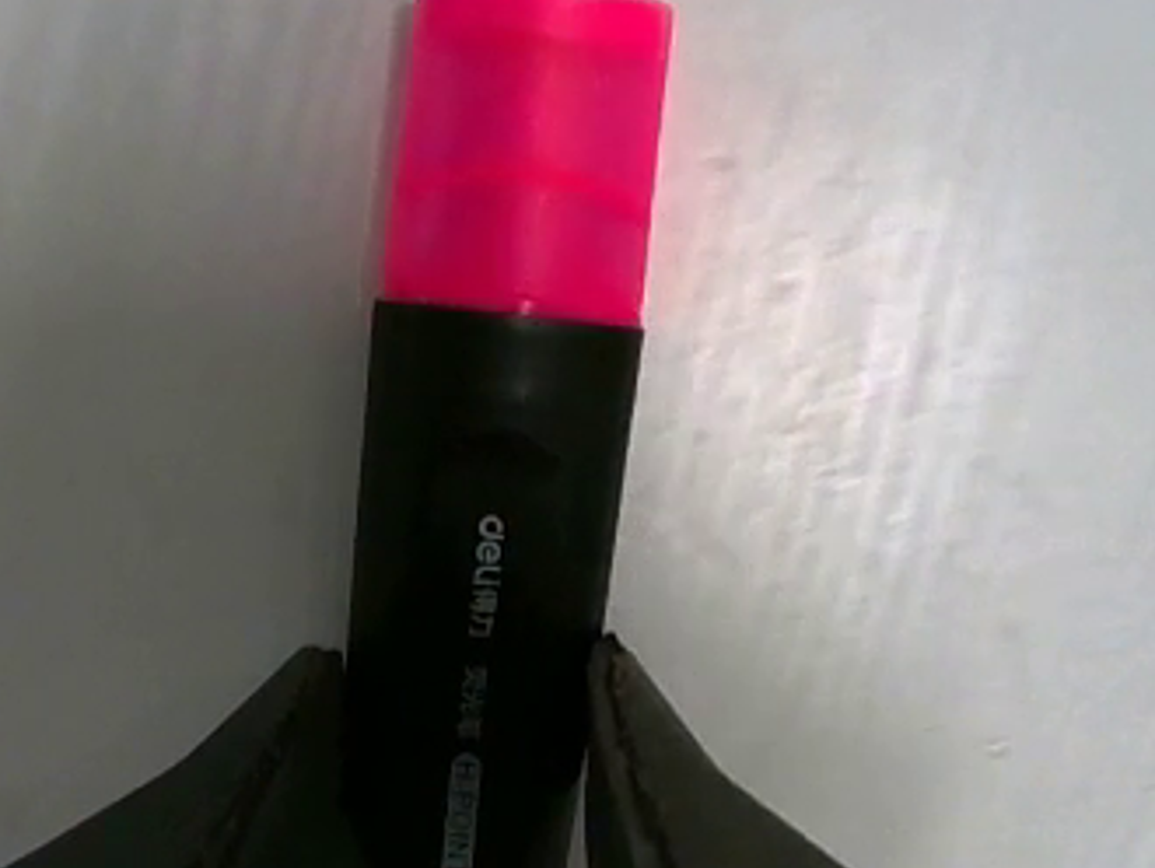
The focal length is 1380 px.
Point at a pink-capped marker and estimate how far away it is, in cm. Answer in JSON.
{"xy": [505, 334], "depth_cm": 13.1}
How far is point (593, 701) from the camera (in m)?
0.13
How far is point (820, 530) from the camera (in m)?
0.15
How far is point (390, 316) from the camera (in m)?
0.14
